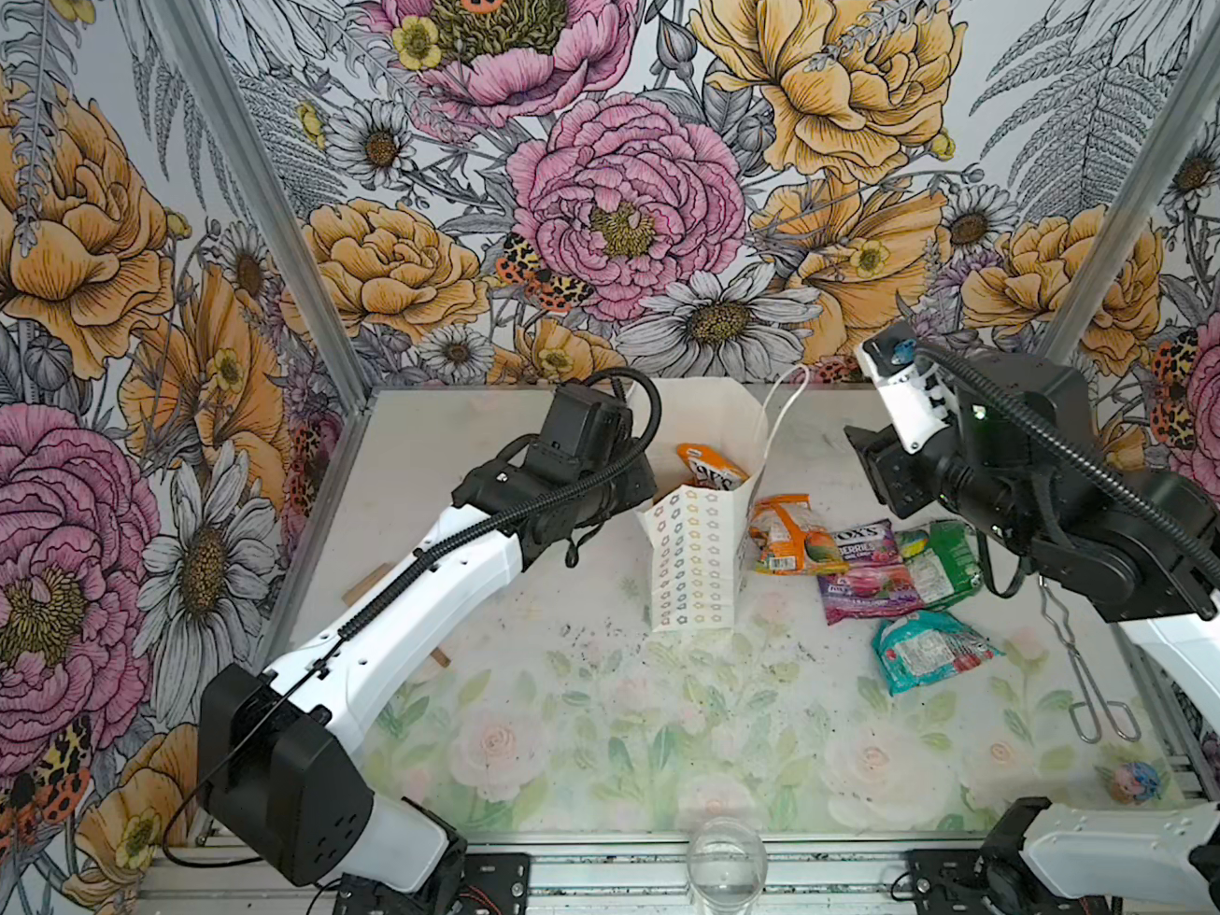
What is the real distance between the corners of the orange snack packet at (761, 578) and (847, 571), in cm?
12.1
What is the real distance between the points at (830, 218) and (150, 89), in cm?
84.2
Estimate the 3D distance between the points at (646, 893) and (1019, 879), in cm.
37.5
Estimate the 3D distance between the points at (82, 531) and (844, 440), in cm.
99.3
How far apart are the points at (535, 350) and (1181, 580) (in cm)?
100.9
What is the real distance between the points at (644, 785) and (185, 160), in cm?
91.2
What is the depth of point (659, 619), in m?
0.930
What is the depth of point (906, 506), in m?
0.558
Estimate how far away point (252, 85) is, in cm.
87.9
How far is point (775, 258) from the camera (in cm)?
107.8
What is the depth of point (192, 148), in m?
0.848
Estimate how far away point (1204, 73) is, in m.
0.850
